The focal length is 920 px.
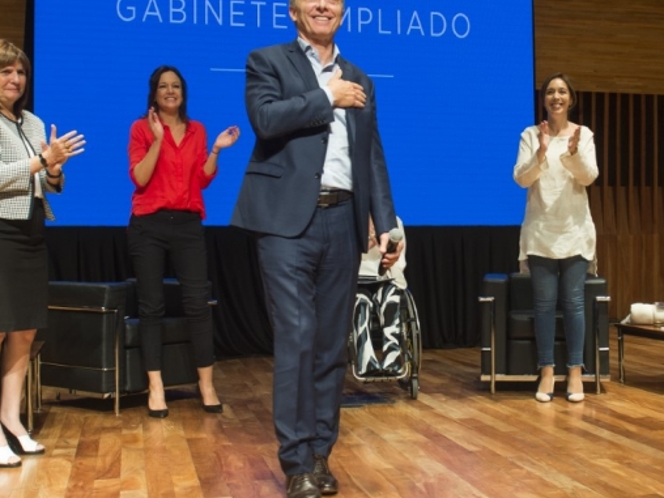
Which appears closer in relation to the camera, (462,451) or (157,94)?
(462,451)

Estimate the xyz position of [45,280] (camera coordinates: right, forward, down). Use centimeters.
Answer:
(-102, 328, 11)

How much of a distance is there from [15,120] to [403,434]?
1.91 metres

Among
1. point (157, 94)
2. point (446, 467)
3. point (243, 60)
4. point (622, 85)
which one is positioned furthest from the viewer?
point (622, 85)

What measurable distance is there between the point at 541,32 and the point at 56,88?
402 cm

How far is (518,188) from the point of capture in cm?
632

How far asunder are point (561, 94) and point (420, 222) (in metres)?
1.97

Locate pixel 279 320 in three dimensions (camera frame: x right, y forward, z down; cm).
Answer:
(-15, 261, 20)

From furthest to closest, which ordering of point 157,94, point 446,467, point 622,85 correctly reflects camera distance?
point 622,85 → point 157,94 → point 446,467

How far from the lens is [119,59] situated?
18.5 feet

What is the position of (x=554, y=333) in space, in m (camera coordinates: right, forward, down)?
(1.11, 4.57, 0.42)

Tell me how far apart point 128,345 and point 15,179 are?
1398 millimetres

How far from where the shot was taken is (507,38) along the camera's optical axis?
6278 mm

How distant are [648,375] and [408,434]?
2166 millimetres

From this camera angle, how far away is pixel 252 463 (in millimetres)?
3210

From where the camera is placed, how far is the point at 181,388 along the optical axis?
4978mm

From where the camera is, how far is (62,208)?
555 cm

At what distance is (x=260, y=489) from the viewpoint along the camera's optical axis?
2.85 metres

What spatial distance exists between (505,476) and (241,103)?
3515 mm

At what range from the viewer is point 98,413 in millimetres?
4254

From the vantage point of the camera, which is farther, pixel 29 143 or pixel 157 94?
pixel 157 94

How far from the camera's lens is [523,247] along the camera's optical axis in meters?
4.45

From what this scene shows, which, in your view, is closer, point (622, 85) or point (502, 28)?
point (502, 28)
